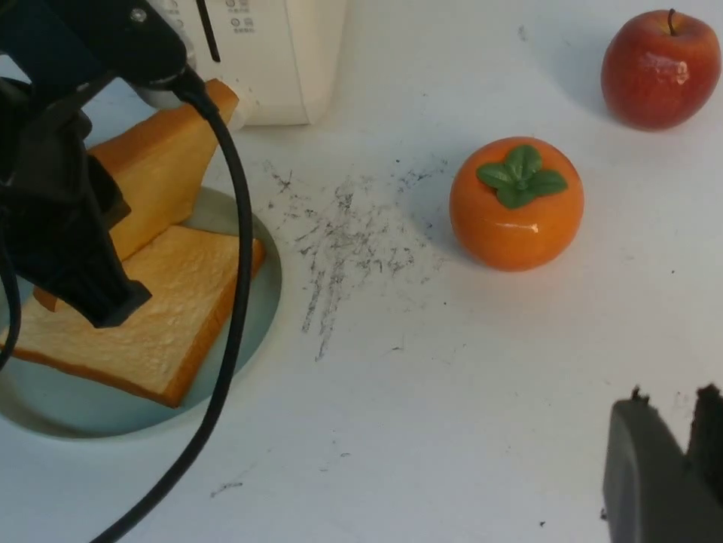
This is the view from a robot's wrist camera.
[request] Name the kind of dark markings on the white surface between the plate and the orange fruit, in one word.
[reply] Scuffs
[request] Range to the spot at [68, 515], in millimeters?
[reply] 370
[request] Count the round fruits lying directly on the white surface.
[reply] Two fruits
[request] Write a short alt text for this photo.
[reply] A robot gripper holds a slice of bread over a plate on a white table, with a persimmon and an apple nearby.
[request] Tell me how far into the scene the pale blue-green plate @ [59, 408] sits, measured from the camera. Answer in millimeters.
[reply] 404
